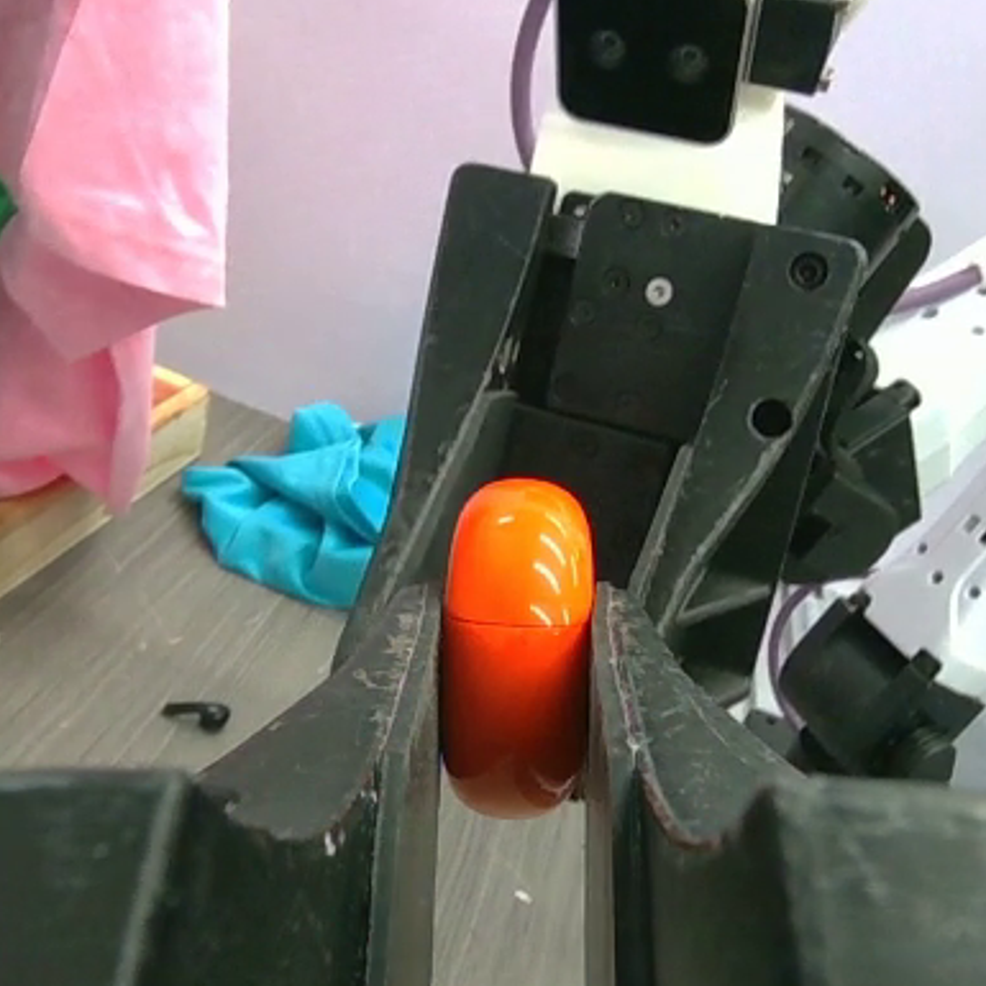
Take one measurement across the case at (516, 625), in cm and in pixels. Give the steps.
Actual size ≈ 4.6 cm
Endpoints: (505, 815), (526, 478)
Size in the image = √((526 - 505)² + (815 - 478)²) = 338 px
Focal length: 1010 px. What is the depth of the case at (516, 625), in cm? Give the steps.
Distance = focal length · actual size / size in the image = 1010 · 4.6 / 338 = 13.7 cm
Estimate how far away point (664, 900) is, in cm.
6.6
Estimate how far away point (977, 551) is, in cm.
46.8
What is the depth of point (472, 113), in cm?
71.6
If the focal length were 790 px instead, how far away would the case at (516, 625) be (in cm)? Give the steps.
Distance = focal length · actual size / size in the image = 790 · 4.6 / 338 = 10.8 cm
